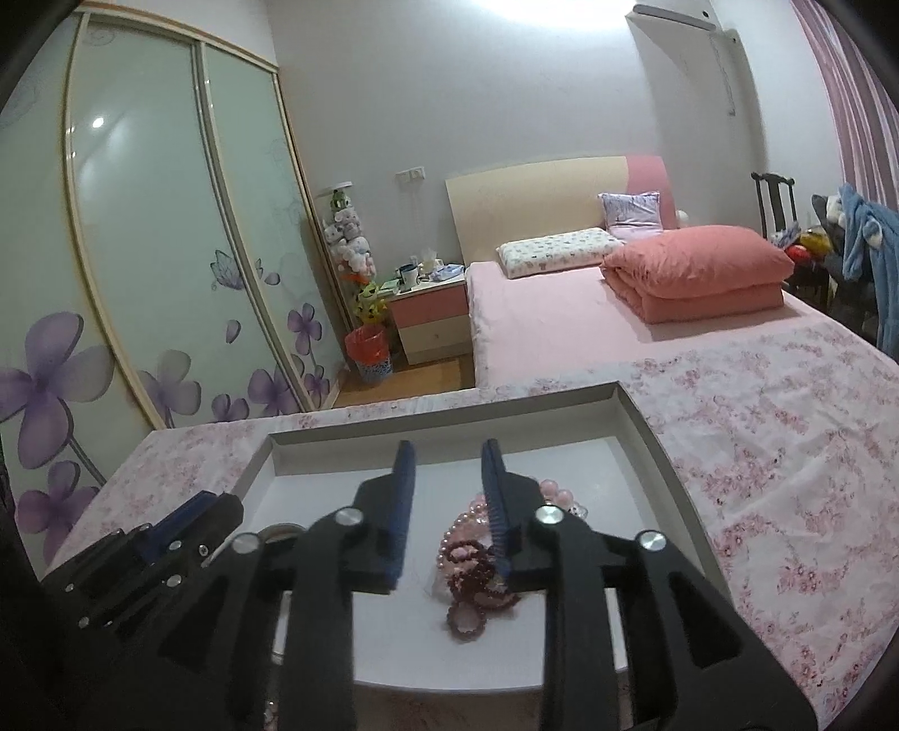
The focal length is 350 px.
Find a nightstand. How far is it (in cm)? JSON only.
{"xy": [428, 313], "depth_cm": 198.0}
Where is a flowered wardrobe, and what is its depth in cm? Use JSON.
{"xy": [167, 288], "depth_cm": 88.5}
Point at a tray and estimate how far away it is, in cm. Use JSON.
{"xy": [588, 440], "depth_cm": 25.5}
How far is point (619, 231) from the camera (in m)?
1.740
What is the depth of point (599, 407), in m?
0.263
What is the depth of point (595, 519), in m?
0.192
